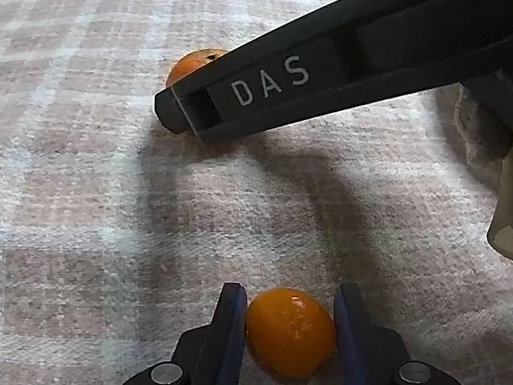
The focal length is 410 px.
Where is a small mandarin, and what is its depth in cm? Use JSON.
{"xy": [289, 329], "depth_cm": 11.2}
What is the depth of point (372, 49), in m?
0.067
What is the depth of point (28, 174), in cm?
14.0
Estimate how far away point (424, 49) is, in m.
0.064
